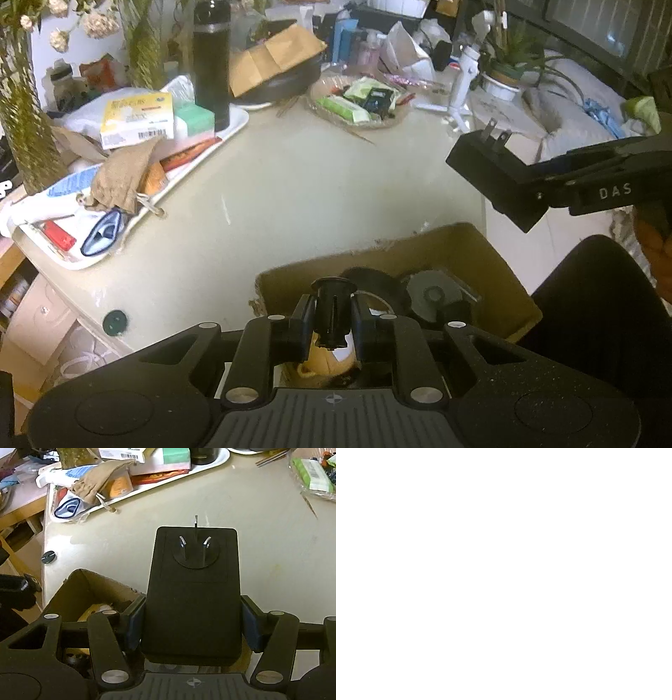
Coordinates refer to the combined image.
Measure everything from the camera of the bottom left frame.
The breadth of the black power adapter @ [195, 593] is about 1.9 inches.
When the black power adapter @ [195, 593] and the white tray @ [218, 458] are compared by distance to the camera, the closer is the black power adapter.
